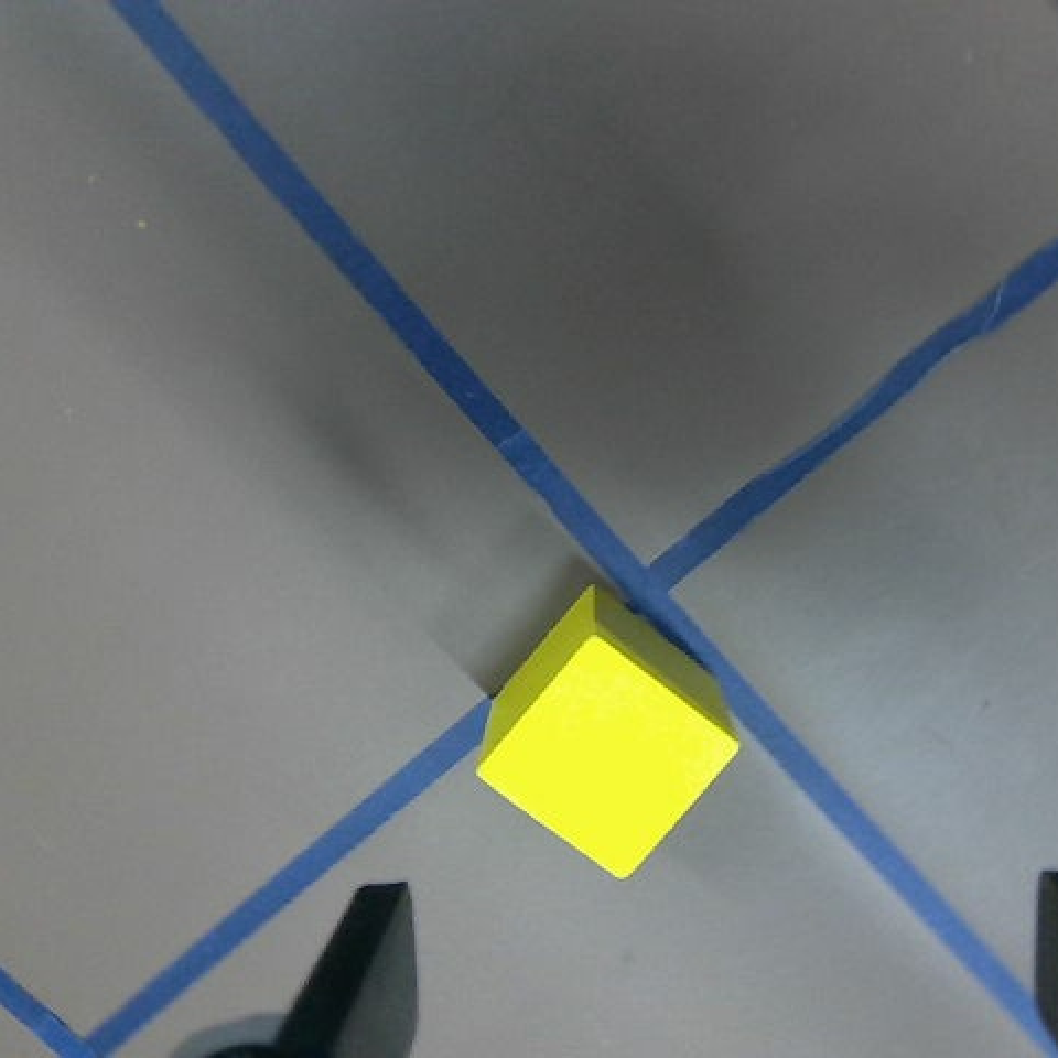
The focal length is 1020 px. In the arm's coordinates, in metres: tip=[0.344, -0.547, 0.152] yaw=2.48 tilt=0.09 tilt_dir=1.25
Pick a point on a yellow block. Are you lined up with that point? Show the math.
Yellow block: at (611, 732)
Spot straight below the gripper: (672, 668)
Error right in the image ≈ -0.017 m
Error up in the image ≈ -0.013 m
Image right, in the arm's axes = (cos(yaw), sin(yaw)) = (cos(2.48), sin(2.48)) = (-0.789, 0.614)
Image up, in the arm's axes = (-sin(yaw), cos(yaw)) = (-0.614, -0.789)
Move = error right × image right + error up × image up = -0.017 × (-0.789, 0.614) + (-0.013) × (-0.614, -0.789) = (0.021, 0.000) m
Target = tip + move = (0.344, -0.547) + (0.021, 0.000) = (0.365, -0.547) m
Distance to move = √(0.021² + 0.000²) = 0.021 m
Lined up (within 0.02 m)? 0.021 ≥ 0.02, so no
